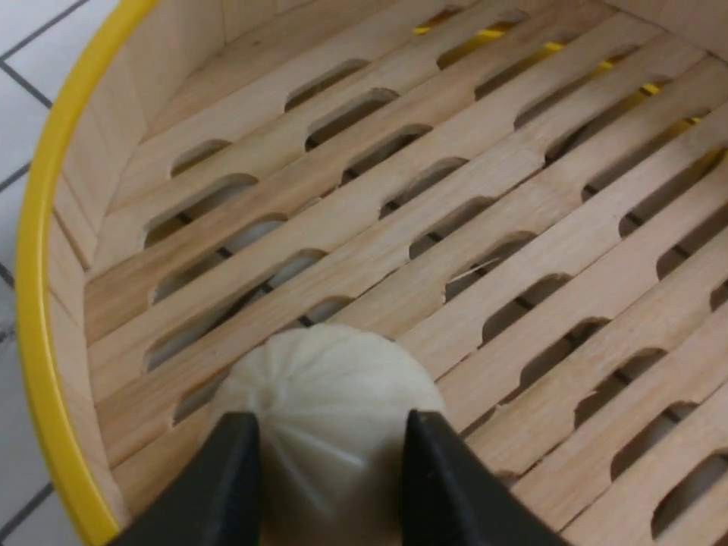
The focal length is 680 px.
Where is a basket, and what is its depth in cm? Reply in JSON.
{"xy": [467, 177], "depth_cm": 18.2}
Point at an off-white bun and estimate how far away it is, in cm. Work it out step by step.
Location: (332, 385)
Opposite edges: (214, 399), (399, 464)
Size in the image = √((399 − 214)² + (464 − 399)²) = 196 px
Actual size ≈ 3.4 cm
Depth = focal length × actual size ÷ size in the image = 680 × 3.4 ÷ 196 = 11.8 cm
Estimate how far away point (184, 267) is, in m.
0.17
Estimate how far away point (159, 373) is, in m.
0.16
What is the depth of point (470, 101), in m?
0.19
